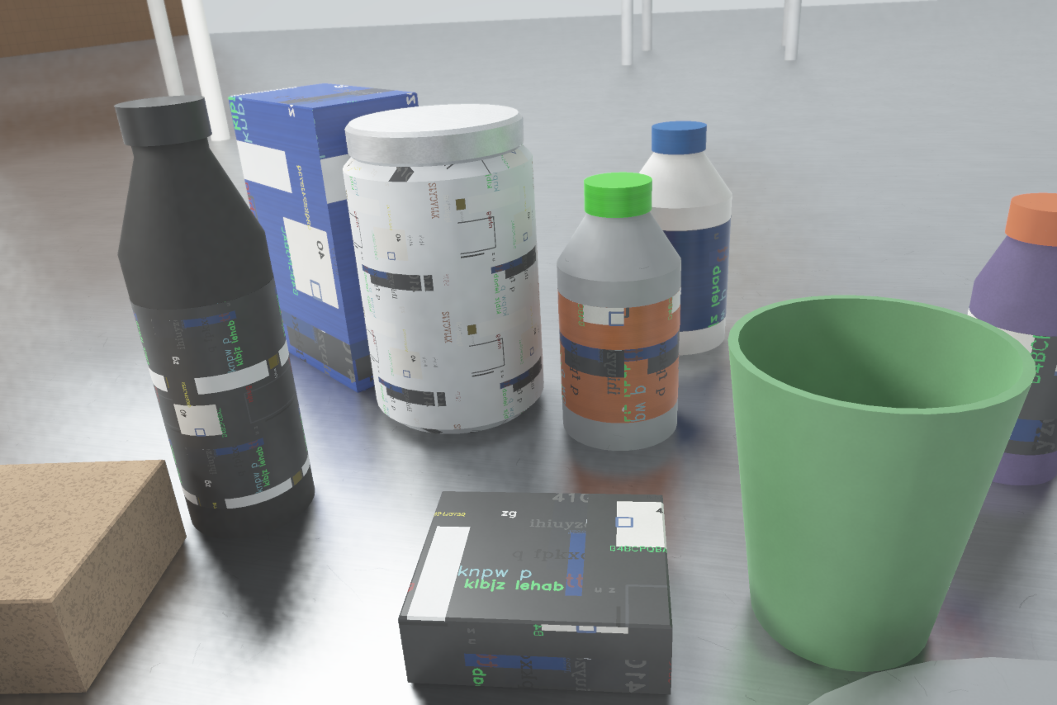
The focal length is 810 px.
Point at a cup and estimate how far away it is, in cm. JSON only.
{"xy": [862, 474], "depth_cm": 21.7}
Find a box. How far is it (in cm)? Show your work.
Location: (542, 593)
Opposite edges: (408, 589), (669, 594)
Span in pixels = √((669 - 408)² + (594 - 589)²) = 261 px
Physical span ≈ 8.3 cm
Depth = focal length · physical span / span in pixels = 810 · 8.3 / 261 = 25.8 cm
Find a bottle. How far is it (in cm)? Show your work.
Location: (210, 325)
Opposite edges: (152, 98), (268, 530)
Span in pixels = √((268 - 152)² + (530 - 98)²) = 447 px
Physical span ≈ 17.4 cm
Depth = focal length · physical span / span in pixels = 810 · 17.4 / 447 = 31.5 cm
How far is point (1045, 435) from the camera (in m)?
0.331
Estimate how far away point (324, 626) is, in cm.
28.7
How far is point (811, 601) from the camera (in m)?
0.249
